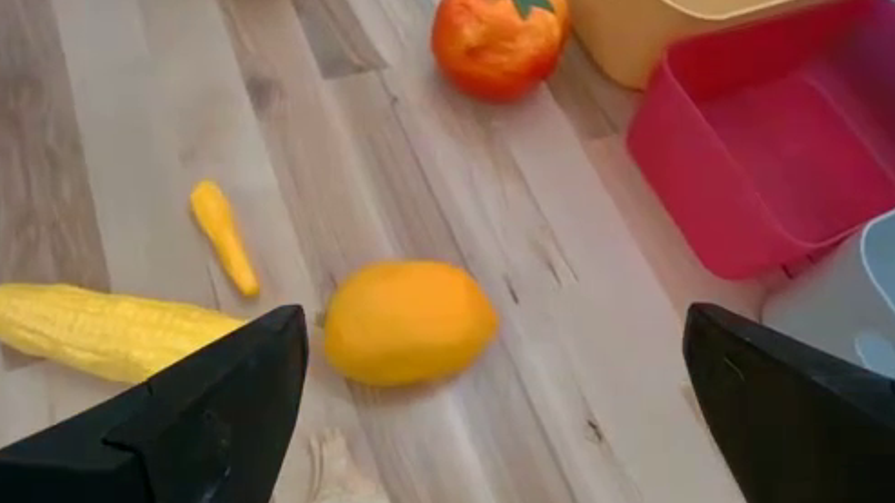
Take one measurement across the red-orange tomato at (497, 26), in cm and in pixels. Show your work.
Actual size ≈ 6.9 cm
Endpoints: (440, 6), (559, 49)
Apparent size = √((559 - 440)² + (49 - 6)²) = 127 px
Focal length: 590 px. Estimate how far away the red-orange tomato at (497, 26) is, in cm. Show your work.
Distance from the camera = focal length × actual size / apparent size = 590 × 6.9 / 127 = 32.1 cm
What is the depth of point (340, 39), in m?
0.36
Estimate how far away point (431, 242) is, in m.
0.31
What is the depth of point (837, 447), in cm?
7.0
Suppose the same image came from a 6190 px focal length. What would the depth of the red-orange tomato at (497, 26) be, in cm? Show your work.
Distance from the camera = focal length × actual size / apparent size = 6190 × 6.9 / 127 = 336.3 cm
